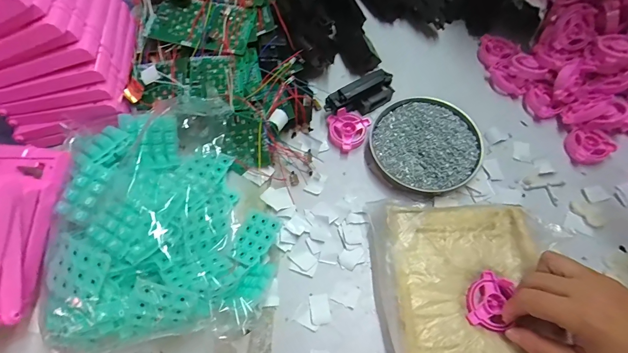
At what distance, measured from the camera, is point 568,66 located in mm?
447

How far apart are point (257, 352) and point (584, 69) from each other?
53.6cm

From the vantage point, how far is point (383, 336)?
352mm

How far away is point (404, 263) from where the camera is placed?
360 mm

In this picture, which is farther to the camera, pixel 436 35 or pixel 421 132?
pixel 436 35

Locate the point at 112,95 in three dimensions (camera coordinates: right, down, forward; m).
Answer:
(-0.236, -0.095, 0.402)

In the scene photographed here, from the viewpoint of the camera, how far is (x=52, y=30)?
335 millimetres

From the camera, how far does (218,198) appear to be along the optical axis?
0.40 m

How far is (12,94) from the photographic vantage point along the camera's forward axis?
37.9 centimetres

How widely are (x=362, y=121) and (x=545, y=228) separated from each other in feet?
0.81

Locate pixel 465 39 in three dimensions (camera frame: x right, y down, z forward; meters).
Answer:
(0.236, -0.215, 0.536)

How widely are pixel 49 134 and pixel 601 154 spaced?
27.18 inches

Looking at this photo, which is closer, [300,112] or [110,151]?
[110,151]

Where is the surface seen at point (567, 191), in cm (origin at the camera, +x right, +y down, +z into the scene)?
(30.8, 1.8, 41.7)

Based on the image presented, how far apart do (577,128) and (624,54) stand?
0.11 metres

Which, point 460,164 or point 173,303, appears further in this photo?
point 460,164

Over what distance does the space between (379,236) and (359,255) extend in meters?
0.03

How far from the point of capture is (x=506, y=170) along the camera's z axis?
17.16 inches

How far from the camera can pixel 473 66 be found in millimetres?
517

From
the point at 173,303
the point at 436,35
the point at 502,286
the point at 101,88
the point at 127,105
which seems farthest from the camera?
the point at 436,35

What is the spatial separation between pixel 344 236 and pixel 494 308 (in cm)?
16.7

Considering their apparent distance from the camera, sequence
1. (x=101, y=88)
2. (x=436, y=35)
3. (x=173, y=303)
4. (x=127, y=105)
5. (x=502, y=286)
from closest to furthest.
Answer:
1. (x=173, y=303)
2. (x=502, y=286)
3. (x=101, y=88)
4. (x=127, y=105)
5. (x=436, y=35)

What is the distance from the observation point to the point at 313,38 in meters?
0.48
